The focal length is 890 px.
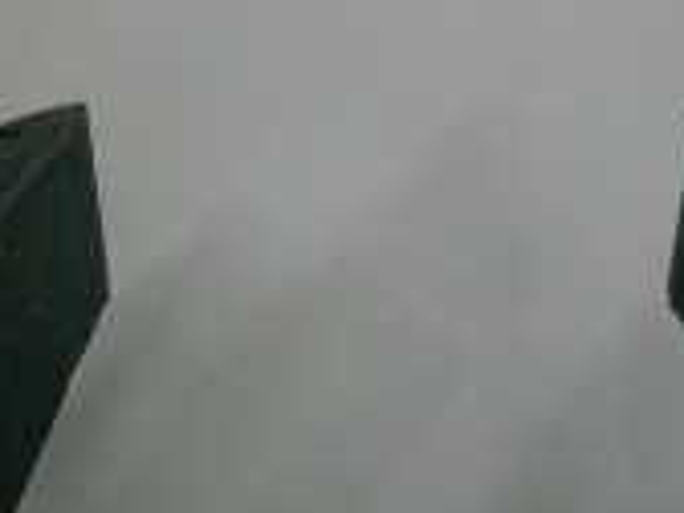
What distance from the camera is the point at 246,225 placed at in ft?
0.427

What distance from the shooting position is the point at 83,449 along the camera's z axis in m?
0.115

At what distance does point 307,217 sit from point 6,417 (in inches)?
2.46

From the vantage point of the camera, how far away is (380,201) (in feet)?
0.444

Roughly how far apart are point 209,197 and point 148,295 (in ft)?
0.058

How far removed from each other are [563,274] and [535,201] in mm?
13

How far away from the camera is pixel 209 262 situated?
127mm

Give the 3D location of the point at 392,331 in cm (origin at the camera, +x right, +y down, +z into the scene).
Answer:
(0.7, 1.1, 12.8)

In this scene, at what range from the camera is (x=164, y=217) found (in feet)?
0.422

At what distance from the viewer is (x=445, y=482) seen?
121 millimetres

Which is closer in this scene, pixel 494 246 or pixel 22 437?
pixel 22 437

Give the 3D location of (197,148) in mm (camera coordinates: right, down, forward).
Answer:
(-22, -17, 134)

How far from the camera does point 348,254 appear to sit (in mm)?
131

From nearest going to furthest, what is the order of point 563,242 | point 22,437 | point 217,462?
point 22,437 < point 217,462 < point 563,242

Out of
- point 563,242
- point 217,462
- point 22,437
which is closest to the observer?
point 22,437

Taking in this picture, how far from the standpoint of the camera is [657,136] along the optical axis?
148 mm

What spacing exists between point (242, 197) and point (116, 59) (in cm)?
3.1

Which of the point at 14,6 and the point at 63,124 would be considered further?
the point at 14,6

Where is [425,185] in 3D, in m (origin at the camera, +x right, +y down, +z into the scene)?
(0.013, -0.011, 0.138)

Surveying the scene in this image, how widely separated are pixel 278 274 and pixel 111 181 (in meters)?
0.028

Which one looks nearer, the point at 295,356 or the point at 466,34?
the point at 295,356

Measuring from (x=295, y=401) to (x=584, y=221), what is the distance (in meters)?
0.054

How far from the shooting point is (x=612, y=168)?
14.4 centimetres
